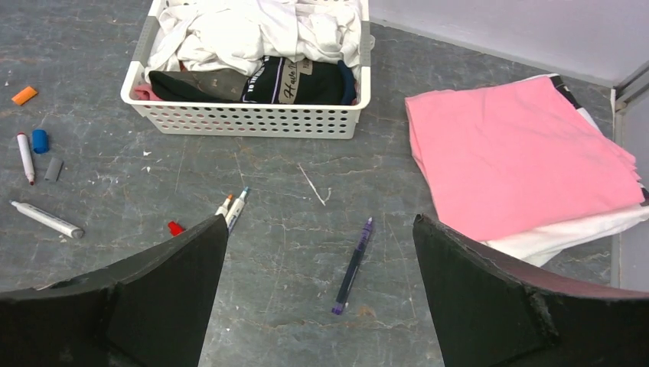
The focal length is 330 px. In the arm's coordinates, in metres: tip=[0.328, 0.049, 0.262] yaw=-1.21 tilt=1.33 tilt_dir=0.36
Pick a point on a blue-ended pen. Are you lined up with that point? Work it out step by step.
Blue-ended pen: pixel (357, 258)
Spot straight below the gripper: (319, 293)
Error right in the picture: about 0.044 m
Error up in the picture: about 0.039 m
Picture right, in the arm's axes = (cos(yaw), sin(yaw)) = (cos(-1.21), sin(-1.21)) = (0.353, -0.936)
Picture up, in the arm's axes = (-sin(yaw), cos(yaw)) = (0.936, 0.353)
Move = error right * picture right + error up * picture up = 0.044 * (0.353, -0.936) + 0.039 * (0.936, 0.353) = (0.052, -0.027) m
Target = tip + move = (0.328, 0.049) + (0.052, -0.027) = (0.380, 0.022) m
Length of the move = sqrt(0.052^2 + (-0.027)^2) = 0.059 m
Lined up (within 0.02 m)? 0.059 >= 0.02, so no
